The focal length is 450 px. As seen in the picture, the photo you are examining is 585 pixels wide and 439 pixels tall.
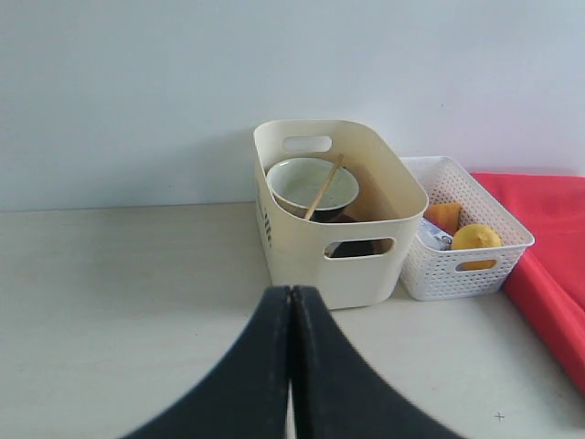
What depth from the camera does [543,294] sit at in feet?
1.758

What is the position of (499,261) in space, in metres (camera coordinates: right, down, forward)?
(0.248, 0.074, 0.540)

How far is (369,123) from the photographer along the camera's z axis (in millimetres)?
675

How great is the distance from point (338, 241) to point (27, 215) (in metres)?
0.451

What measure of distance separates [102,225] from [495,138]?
62.0cm

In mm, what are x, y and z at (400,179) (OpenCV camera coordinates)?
(137, -24, 560)

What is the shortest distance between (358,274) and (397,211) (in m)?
0.109

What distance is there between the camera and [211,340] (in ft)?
1.609

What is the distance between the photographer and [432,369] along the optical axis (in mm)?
483

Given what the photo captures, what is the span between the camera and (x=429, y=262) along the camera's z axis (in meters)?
0.522

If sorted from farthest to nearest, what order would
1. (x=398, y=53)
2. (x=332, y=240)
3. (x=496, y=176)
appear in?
(x=496, y=176) > (x=398, y=53) > (x=332, y=240)

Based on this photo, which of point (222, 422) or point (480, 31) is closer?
point (222, 422)

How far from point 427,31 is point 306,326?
1.957 ft

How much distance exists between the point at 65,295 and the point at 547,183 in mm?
735

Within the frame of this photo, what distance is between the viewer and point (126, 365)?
46.0cm

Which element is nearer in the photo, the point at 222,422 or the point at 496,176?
the point at 222,422

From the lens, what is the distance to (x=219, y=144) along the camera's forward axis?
648 mm

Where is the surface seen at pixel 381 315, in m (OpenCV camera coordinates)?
(0.109, 0.139, 0.540)

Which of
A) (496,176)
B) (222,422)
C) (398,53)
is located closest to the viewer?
(222,422)

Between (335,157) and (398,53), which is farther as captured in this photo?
(335,157)

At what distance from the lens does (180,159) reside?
0.649 meters

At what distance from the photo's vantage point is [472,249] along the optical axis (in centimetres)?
51.1

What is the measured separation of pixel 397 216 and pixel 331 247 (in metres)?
0.121
